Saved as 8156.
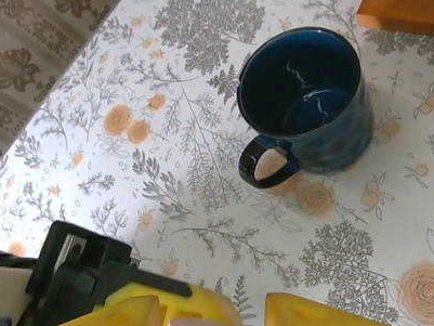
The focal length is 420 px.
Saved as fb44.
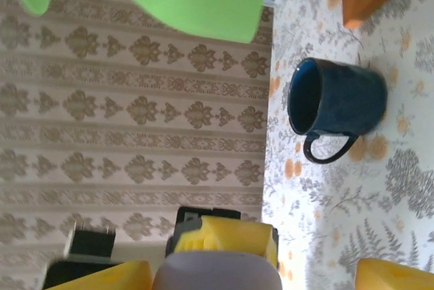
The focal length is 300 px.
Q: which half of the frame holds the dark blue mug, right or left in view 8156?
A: right
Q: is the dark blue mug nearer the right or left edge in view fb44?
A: right
